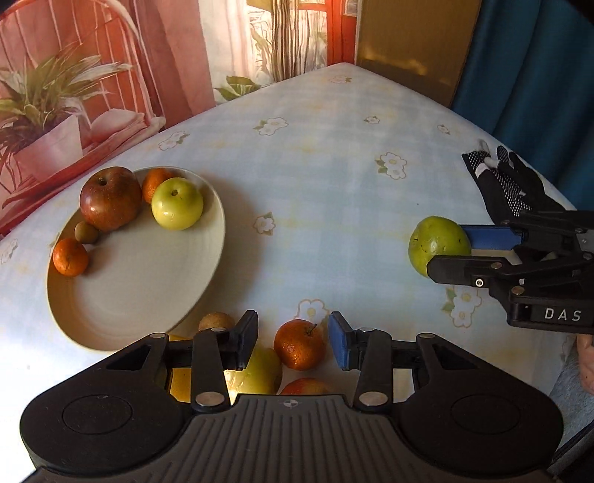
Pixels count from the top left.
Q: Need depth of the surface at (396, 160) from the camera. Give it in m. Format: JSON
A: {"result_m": 0.299}
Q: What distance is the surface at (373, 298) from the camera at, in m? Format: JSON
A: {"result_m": 0.213}
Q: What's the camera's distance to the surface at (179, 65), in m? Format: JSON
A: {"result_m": 0.383}
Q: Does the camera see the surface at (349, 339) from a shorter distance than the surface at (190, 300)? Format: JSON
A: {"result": true}
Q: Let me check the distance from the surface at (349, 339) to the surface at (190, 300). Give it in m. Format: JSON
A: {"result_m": 0.138}
